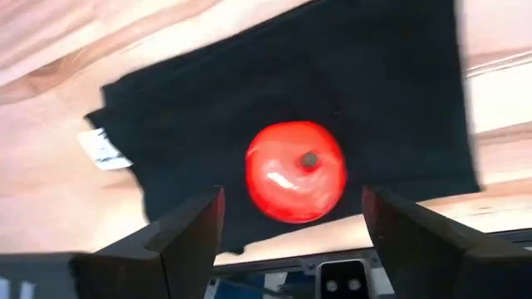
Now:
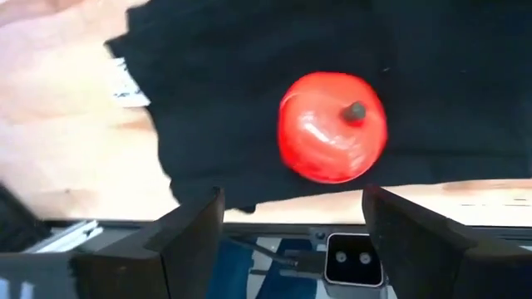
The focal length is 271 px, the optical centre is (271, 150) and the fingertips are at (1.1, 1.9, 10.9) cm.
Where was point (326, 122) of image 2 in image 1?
[287, 171]
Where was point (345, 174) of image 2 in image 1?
[314, 212]
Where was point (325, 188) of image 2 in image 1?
[304, 224]
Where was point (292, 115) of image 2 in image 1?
[257, 167]
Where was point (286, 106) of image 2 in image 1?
[251, 159]
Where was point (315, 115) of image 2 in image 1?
[277, 166]
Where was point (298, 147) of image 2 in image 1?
[266, 195]
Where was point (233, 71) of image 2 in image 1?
[202, 129]
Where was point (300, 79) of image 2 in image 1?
[261, 132]
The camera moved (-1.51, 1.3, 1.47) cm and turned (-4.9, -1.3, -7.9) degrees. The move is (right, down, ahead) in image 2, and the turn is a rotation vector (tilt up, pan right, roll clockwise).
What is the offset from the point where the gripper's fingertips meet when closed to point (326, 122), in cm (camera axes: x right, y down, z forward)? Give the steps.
Same point in image 1: (287, 171)
Lens distortion: small
Corrected for the turn = (287, 171) rotated by (4.9, 1.3, 7.9) degrees = (292, 150)
Disparity in x = 292 - 326 = -34 px
Pixels from centre = 292 - 271 = 21 px
Depth = (focal length × move right - pixels from centre × move ahead) / disparity = (271 × (-1.51) - 21 × 1.47) / (-34) = (-409.21 - 30.87) / (-34) = -440.08 / (-34) = 12.9 cm
Right of the camera = (x - centre x) × depth / focal length = (326 - 271) × 12.9 / 271 = 2.6 cm
Down from the camera = (y - centre y) × depth / focal length = (122 - 150) × 12.9 / 271 = -1.3 cm
From the fingertips = (right, down, depth) - fingertips = (2.6, -1.3, 12.9) - (1.1, 1.9, 10.9) = (1.5, -3.2, 2.0) cm
Would the fingertips close on that exact spot? no
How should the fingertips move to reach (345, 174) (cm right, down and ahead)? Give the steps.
Same point in image 1: (314, 212)
Lens distortion: small
Corrected for the turn = (314, 212) rotated by (4.9, 1.3, 7.9) degrees = (312, 194)
Disparity in x = 312 - 345 = -33 px
Pixels from centre = 312 - 271 = 41 px
Depth = (focal length × move right - pixels from centre × move ahead) / disparity = (271 × (-1.51) - 41 × 1.47) / (-33) = (-409.21 - 60.27) / (-33) = -469.48 / (-33) = 14.2 cm
Right of the camera = (x - centre x) × depth / focal length = (345 - 271) × 14.2 / 271 = 3.9 cm
Down from the camera = (y - centre y) × depth / focal length = (174 - 150) × 14.2 / 271 = 1.3 cm
From the fingertips = (right, down, depth) - fingertips = (3.9, 1.3, 14.2) - (1.1, 1.9, 10.9) = (2.8, -0.6, 3.3) cm
Would the fingertips close on that exact spot? no
